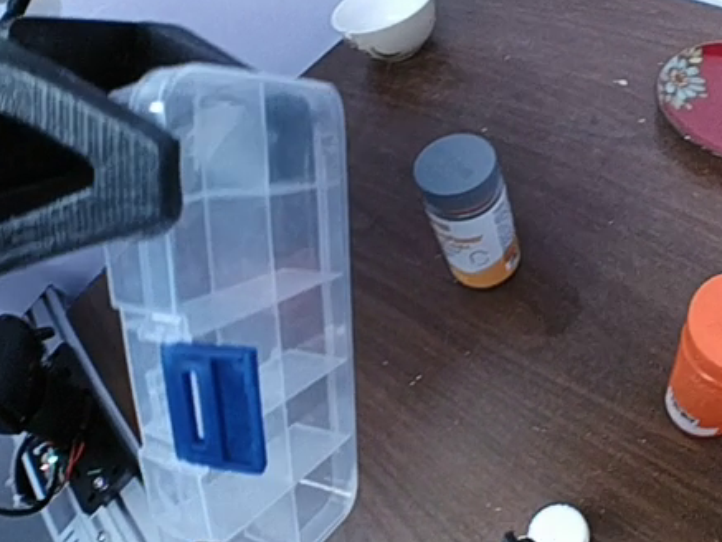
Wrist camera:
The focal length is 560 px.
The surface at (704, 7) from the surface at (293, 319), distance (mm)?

~597 mm

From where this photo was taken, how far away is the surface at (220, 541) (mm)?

~110 mm

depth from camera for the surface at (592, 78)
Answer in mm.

~481 mm

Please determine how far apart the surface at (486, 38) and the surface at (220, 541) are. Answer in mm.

~582 mm

